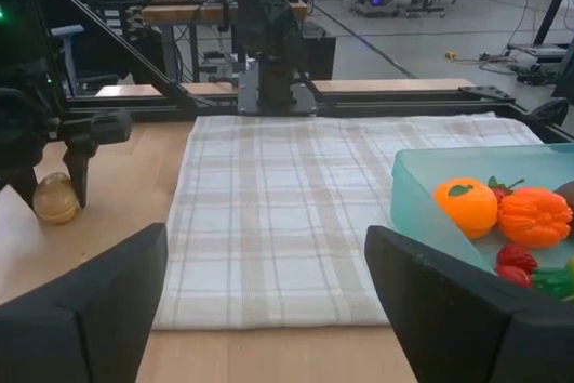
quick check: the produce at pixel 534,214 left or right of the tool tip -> right
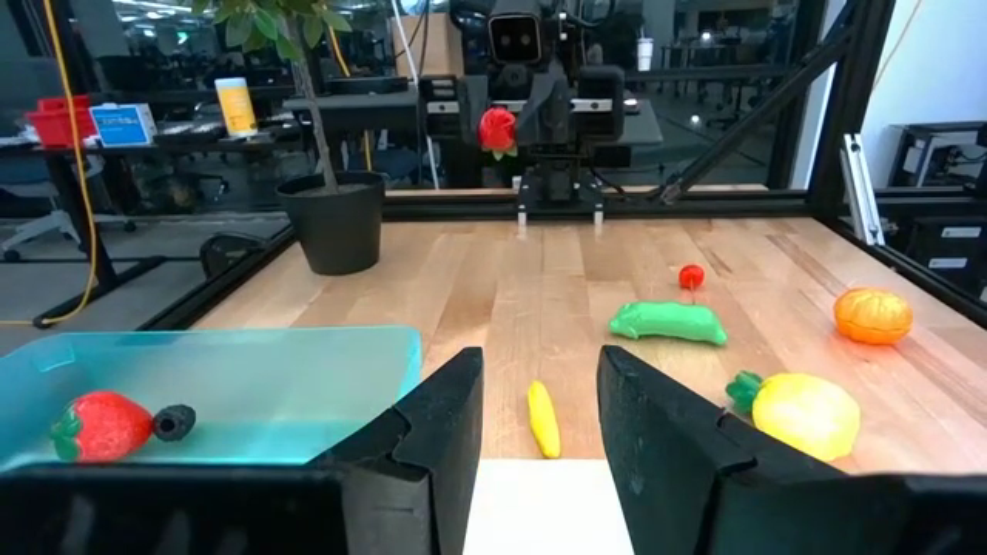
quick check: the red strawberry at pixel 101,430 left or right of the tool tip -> left
